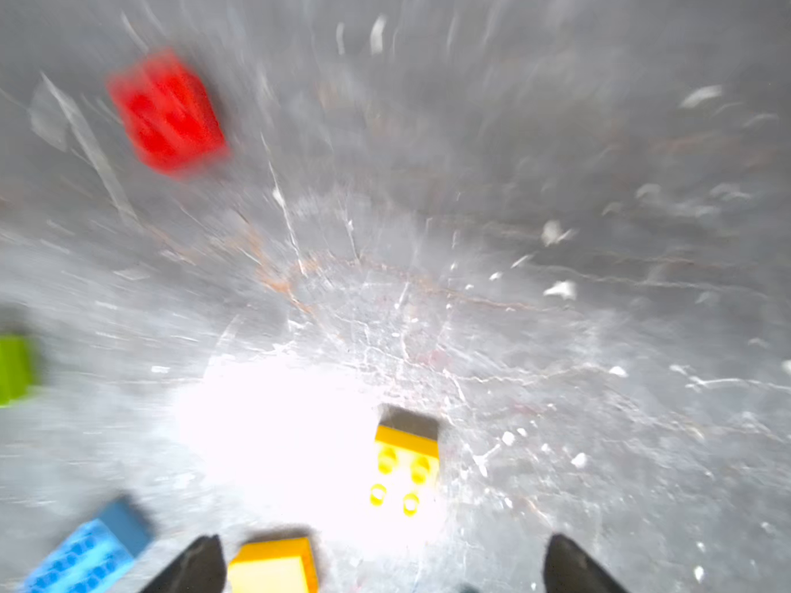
To bring the square yellow brick at pixel (273, 576) toward the light-blue plastic brick at pixel (93, 557), should the gripper drag it leftward in the image? Answer in JSON. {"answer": "yes"}
Relative to the square yellow brick at pixel (273, 576), is a rightward gripper move in the camera view a move toward or away from it? Answer in JSON. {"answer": "away from"}
